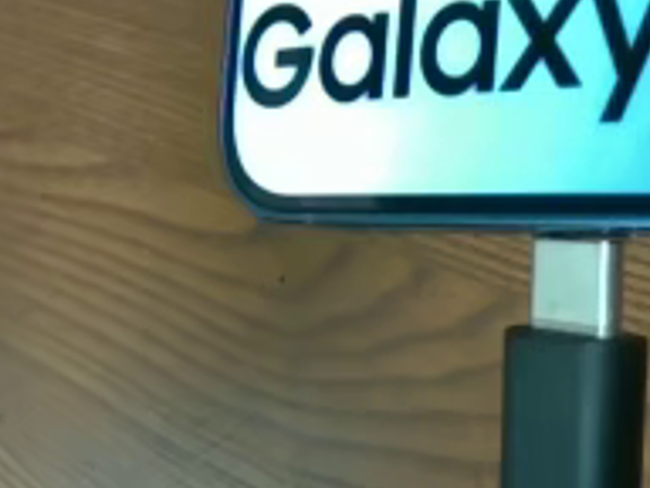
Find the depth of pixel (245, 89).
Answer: approximately 4.2 in
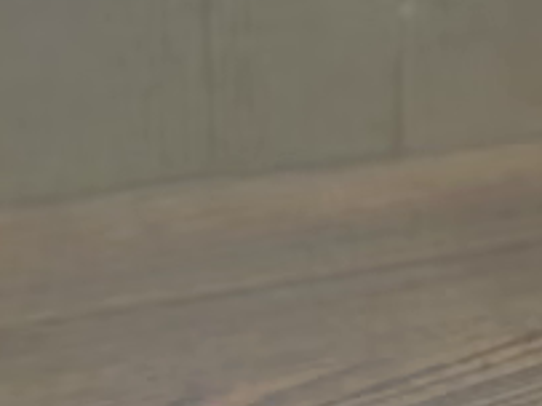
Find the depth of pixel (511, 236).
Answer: approximately 21.5 in
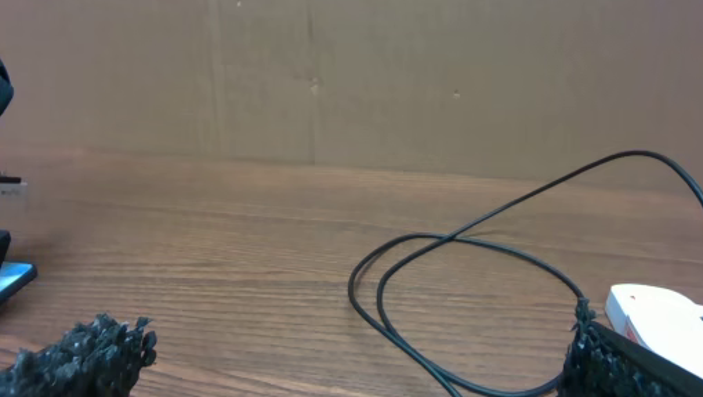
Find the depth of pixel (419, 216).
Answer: approximately 20.3 in
